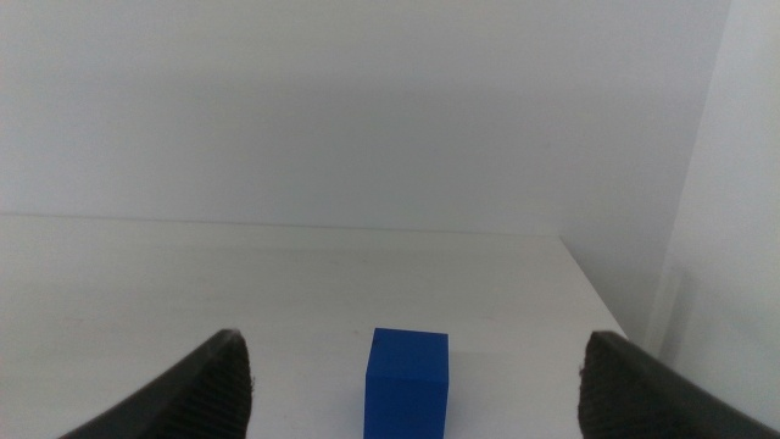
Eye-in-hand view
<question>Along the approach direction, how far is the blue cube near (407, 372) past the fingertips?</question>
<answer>17.8 centimetres</answer>
